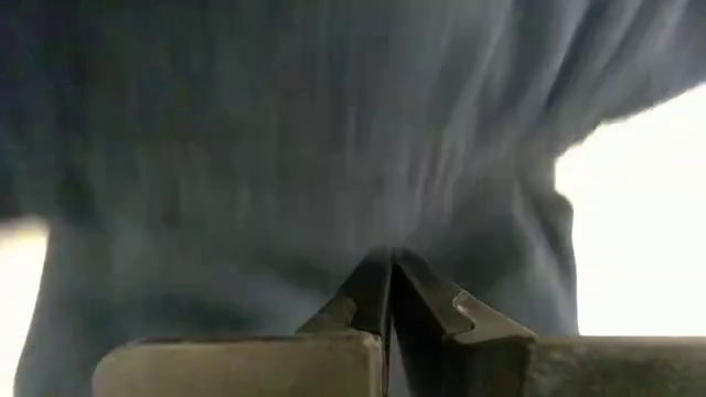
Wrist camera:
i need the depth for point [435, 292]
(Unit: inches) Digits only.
2.9

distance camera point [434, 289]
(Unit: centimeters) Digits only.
7.6

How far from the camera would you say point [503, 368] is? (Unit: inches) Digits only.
1.6

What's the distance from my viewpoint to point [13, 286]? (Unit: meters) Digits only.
0.120

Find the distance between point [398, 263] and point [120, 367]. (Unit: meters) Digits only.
0.066

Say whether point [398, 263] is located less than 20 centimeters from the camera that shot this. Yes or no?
Yes

